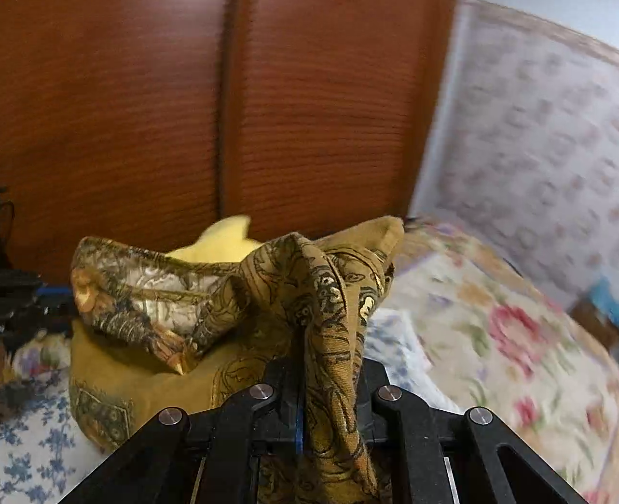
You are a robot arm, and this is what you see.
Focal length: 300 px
Question: If you measured straight from the wooden wardrobe at (214, 81) to the surface at (464, 224) with a ruler, what would you get? Round it. Tell me briefly.
Answer: Around 1.83 metres.

Question: If I'm looking through this camera, how far away is the surface at (369, 21)? Round it. Answer in a sentence.
Answer: Its depth is about 0.67 metres.

Question: Distance from camera: which is greater, the surface at (368, 174) or the wooden wardrobe at (214, 81)? Answer in a sentence.
Answer: The surface at (368, 174) sits farther back.

Question: For this image, is the surface at (501, 31) less than 2.3 metres away from the camera?
Answer: yes

Question: Compare the depth of the surface at (402, 211) and the surface at (446, 276). Which is farther? Answer in a sentence.
Answer: The surface at (402, 211) is further.

